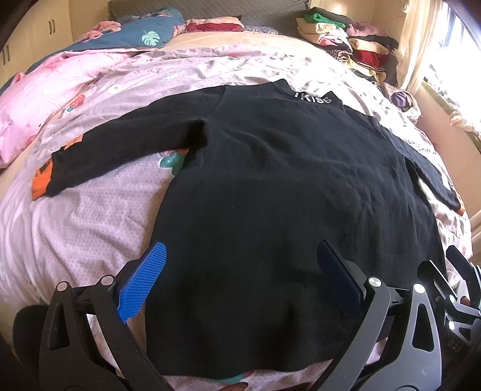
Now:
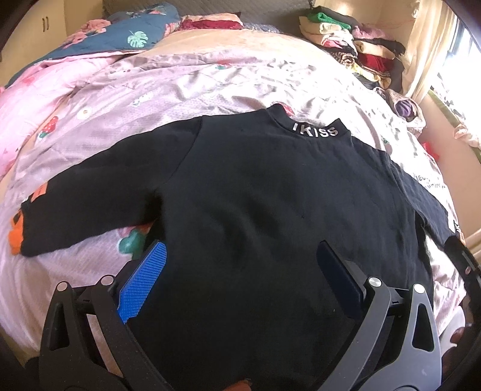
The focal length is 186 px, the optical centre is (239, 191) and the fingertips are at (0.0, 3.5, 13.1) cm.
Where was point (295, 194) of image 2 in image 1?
[300, 131]
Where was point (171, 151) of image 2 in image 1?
[204, 104]
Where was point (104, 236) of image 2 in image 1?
[145, 158]
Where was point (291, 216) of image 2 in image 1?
[299, 142]
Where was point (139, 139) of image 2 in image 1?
[175, 97]
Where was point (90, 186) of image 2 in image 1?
[131, 128]
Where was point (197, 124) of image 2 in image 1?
[222, 90]
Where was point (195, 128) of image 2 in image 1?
[220, 92]
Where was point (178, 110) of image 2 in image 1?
[203, 83]
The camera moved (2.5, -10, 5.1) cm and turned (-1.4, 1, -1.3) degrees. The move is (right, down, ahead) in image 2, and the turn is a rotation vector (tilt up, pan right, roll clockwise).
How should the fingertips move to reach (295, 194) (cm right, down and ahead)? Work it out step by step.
Match in image 1: (300, 131)
Lens distortion: too large to triangulate
Estimated depth ≈ 21.2 cm
Right of the camera ≈ 6.6 cm
Down from the camera ≈ 0.3 cm
Offset = (right, down, depth) − fingertips = (6.6, 0.3, 21.2) − (0.0, 3.5, 13.1) = (6.6, -3.2, 8.1) cm
Is that point where the fingertips would close? no
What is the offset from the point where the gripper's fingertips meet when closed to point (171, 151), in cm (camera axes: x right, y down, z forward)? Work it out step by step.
Match in image 1: (204, 104)
Lens distortion: too large to triangulate
Estimated depth ≈ 22.0 cm
Right of the camera ≈ -8.6 cm
Down from the camera ≈ -5.1 cm
Offset = (right, down, depth) − fingertips = (-8.6, -5.1, 22.0) − (0.0, 3.5, 13.1) = (-8.6, -8.6, 8.9) cm
Is that point where the fingertips would close? no
